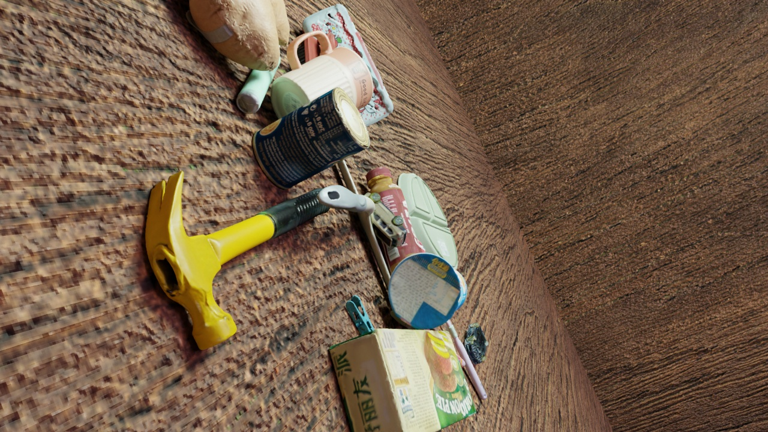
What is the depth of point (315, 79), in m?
0.647
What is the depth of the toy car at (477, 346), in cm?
101.9
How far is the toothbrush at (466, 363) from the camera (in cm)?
94.3
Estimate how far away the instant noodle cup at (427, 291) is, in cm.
75.8
